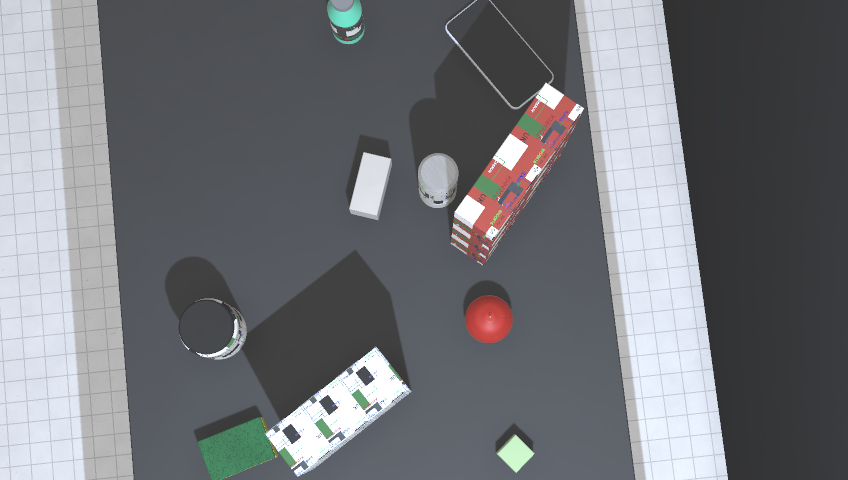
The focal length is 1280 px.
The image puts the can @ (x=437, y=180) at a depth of 1.67 m.
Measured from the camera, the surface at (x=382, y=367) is 1.54 m away.
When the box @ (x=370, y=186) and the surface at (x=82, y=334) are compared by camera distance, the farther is the surface at (x=82, y=334).
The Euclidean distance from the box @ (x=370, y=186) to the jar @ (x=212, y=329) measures 0.29 m.
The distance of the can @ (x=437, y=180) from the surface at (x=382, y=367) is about 0.27 m.
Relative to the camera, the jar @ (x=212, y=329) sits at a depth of 1.67 m.
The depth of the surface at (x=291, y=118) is 1.82 m.
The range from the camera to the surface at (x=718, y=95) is 2.17 m.
